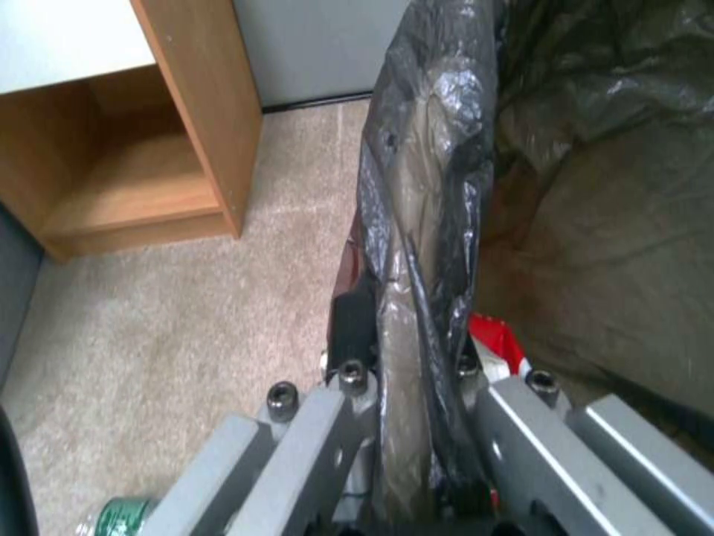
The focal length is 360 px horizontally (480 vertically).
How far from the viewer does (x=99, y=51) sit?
48.2 cm

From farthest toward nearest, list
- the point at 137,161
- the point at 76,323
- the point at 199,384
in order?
the point at 137,161, the point at 76,323, the point at 199,384

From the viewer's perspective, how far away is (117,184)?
77.4cm

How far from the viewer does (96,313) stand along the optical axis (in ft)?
2.282

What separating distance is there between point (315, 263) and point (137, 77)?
1.933 ft

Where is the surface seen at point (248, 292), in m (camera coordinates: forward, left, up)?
(0.684, 0.205, -0.027)

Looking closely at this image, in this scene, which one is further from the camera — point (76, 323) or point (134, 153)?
point (134, 153)

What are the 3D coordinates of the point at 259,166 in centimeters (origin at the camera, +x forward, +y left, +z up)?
(85.1, 23.1, 18.8)

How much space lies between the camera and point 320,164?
0.835 m

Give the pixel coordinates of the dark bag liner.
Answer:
(423,223)

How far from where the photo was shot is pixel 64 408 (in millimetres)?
604

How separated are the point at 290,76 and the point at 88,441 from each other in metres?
0.698

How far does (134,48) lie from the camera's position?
1.585 ft

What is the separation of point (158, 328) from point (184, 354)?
0.076 meters

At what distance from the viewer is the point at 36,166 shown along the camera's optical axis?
0.730m

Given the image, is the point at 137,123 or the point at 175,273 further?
the point at 137,123

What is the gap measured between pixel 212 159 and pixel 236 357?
269 mm

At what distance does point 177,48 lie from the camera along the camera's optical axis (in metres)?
0.556
